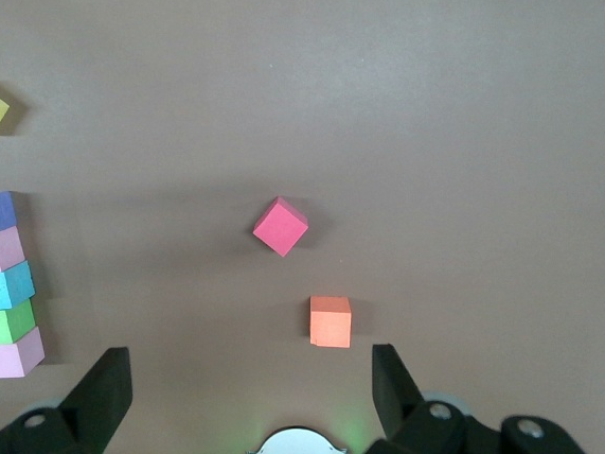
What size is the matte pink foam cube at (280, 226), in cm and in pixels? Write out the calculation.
True size ~ 6.8 cm
Opposite edges: (267, 244), (295, 209)
Size in pixels = sqrt((295 - 267)**2 + (244 - 209)**2) = 45 px
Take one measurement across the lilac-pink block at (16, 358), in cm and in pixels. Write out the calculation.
True size ~ 5.8 cm
Opposite edges: (11, 344), (22, 376)
Size in pixels = sqrt((22 - 11)**2 + (376 - 344)**2) = 34 px
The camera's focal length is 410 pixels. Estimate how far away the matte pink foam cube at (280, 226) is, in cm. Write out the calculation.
Distance from the camera = focal length * true size / size in pixels = 410 * 6.8 / 45 = 62.0 cm
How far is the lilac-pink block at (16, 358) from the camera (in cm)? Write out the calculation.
Distance from the camera = focal length * true size / size in pixels = 410 * 5.8 / 34 = 69.9 cm
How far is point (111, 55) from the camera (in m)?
0.626
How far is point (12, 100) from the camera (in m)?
0.645
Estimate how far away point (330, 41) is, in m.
0.609
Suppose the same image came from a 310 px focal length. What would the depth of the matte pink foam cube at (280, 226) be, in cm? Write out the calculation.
Distance from the camera = focal length * true size / size in pixels = 310 * 6.8 / 45 = 46.8 cm
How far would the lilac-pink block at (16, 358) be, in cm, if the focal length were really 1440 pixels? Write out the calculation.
Distance from the camera = focal length * true size / size in pixels = 1440 * 5.8 / 34 = 245.6 cm
